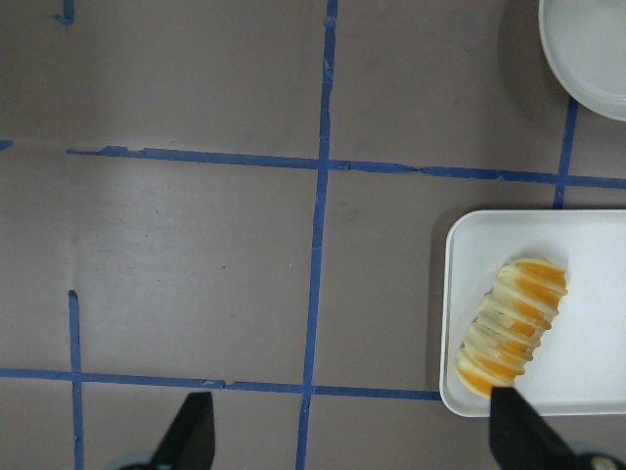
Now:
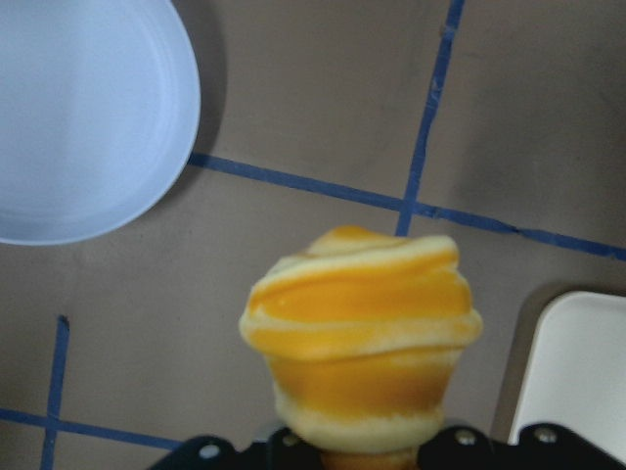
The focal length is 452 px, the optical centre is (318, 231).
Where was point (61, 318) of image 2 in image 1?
[70, 292]
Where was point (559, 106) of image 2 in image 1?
[431, 63]
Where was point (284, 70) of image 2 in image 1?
[206, 73]
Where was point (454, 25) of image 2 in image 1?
[333, 15]
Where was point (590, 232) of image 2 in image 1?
[477, 162]
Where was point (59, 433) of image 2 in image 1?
[83, 384]
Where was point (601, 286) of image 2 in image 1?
[496, 205]
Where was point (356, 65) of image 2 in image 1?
[261, 59]
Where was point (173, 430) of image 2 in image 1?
[171, 370]
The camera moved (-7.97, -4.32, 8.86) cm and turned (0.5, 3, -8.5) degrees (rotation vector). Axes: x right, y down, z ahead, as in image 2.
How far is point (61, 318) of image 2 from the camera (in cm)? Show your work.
Same point in image 1: (70, 292)
Lens distortion: small
Corrected for the turn = (70, 292) rotated by (-0.5, -3, 8.5) degrees = (31, 258)
Parallax in y = 258 − 318 = -60 px
Pixels from centre = 258 − 231 = 27 px
Depth = (focal length × move down − pixels from centre × move ahead) ÷ parallax = (452 × (-4.32) − 27 × 8.86) ÷ (-60) = (-1952.64 − 239.22) ÷ (-60) = -2191.86 ÷ (-60) = 36.5 cm
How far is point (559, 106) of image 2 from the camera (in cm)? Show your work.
Same point in image 1: (431, 63)
Lens distortion: small
Corrected for the turn = (431, 63) rotated by (-0.5, -3, 8.5) degrees = (429, 86)
Parallax in x = 429 − 559 = -130 px
Pixels from centre = 429 − 318 = 111 px
Depth = (focal length × move right − pixels from centre × move ahead) ÷ parallax = (452 × (-7.97) − 111 × 8.86) ÷ (-130) = (-3602.44 − 983.46) ÷ (-130) = -4585.9 ÷ (-130) = 35.3 cm
